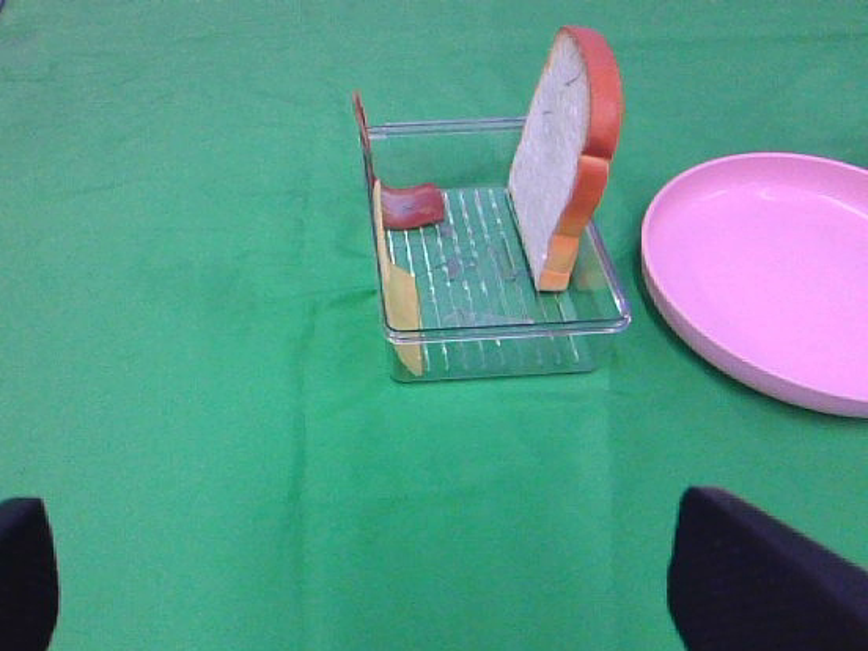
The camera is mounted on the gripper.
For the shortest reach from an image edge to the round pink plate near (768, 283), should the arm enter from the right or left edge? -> right
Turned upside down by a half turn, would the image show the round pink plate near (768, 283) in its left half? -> yes
